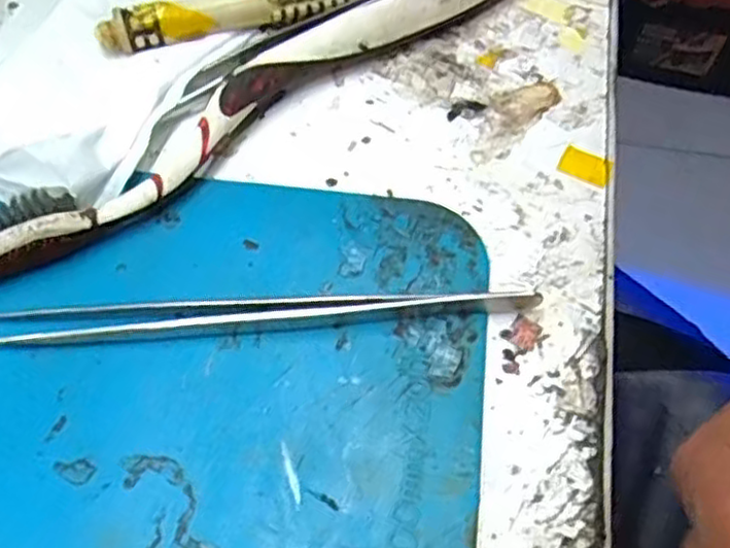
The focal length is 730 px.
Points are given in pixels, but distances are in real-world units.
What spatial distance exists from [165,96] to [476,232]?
9.5cm

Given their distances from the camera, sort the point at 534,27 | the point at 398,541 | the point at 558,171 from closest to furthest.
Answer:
the point at 398,541 < the point at 558,171 < the point at 534,27

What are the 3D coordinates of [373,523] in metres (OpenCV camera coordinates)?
(0.002, 0.052, 0.153)

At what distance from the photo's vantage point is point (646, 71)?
1.366 meters

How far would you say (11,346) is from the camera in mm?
173

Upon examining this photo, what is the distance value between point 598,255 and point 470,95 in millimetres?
63

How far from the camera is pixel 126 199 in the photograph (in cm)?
18.4

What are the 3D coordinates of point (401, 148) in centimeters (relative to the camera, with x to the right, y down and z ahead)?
(1.0, -3.5, 20.6)

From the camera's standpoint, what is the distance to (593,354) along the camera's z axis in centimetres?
17.3

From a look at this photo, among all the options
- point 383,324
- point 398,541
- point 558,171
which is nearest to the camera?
point 398,541

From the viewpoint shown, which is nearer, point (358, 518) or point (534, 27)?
point (358, 518)

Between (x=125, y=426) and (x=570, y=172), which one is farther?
(x=570, y=172)

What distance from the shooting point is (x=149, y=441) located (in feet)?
0.534

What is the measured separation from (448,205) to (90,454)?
10.6 centimetres

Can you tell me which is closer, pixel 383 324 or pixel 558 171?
pixel 383 324

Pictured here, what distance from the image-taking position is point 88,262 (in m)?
0.186

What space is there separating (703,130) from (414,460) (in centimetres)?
135.9

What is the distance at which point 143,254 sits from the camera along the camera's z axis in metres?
0.188

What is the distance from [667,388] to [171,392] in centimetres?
35.2

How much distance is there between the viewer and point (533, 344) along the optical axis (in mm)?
174

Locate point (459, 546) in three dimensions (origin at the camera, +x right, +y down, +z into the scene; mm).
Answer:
(20, 56, 150)

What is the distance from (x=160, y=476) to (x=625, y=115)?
1337 millimetres

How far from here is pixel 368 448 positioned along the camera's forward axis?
0.528 feet
